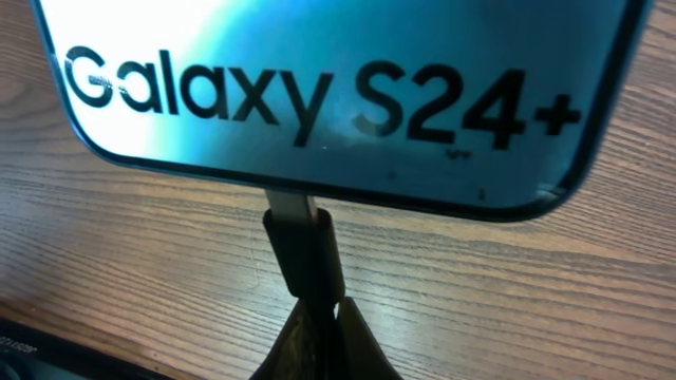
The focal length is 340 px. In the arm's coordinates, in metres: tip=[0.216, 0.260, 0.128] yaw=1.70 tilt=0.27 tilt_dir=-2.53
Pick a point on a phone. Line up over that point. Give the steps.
Phone: at (426, 106)
Going straight down, the gripper lands at: (362, 202)
Offset right in the picture ≈ 0.017 m
Offset up in the picture ≈ 0.054 m
Picture right, in the arm's axes = (cos(yaw), sin(yaw)) = (cos(1.70), sin(1.70)) = (-0.129, 0.992)
Picture up, in the arm's axes = (-sin(yaw), cos(yaw)) = (-0.992, -0.129)
Move = offset right · picture right + offset up · picture up = 0.017 · (-0.129, 0.992) + 0.054 · (-0.992, -0.129) = (-0.056, 0.010) m
New position = tip + move = (0.216, 0.260) + (-0.056, 0.010) = (0.160, 0.270) m
Distance to move = √((-0.056)² + 0.010²) = 0.057 m
Lined up before moving (within 0.02 m)? 0.057 ≥ 0.02, so no
